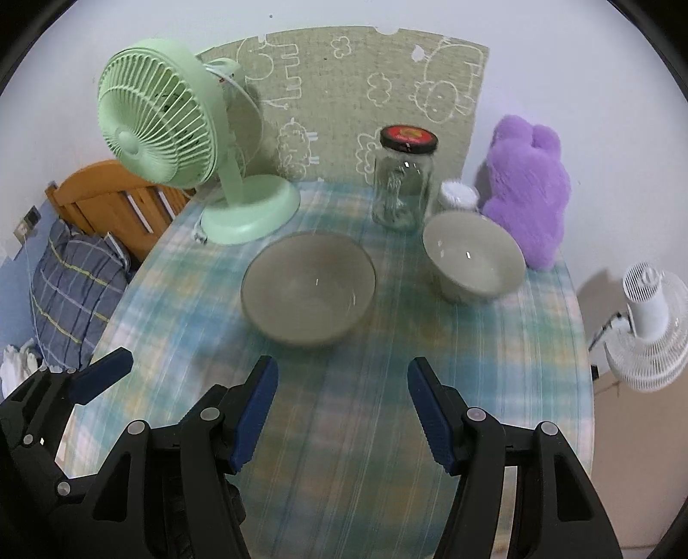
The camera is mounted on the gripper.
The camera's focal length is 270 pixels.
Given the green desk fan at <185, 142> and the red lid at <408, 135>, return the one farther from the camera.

The red lid

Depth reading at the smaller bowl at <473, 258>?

29.6 centimeters

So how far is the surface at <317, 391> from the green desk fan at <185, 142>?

28.0 centimeters

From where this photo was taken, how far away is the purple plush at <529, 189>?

26.0 centimeters

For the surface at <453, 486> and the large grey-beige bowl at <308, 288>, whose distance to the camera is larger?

The large grey-beige bowl at <308, 288>

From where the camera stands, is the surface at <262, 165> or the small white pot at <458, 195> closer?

The small white pot at <458, 195>

